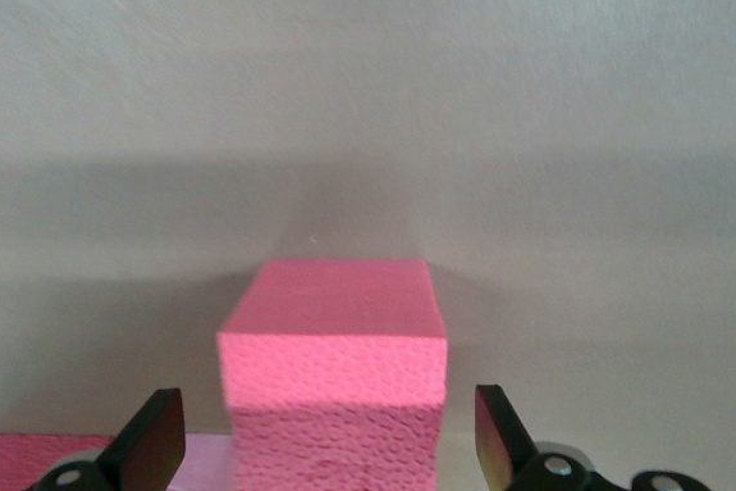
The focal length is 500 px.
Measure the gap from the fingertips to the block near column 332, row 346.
4.9 cm

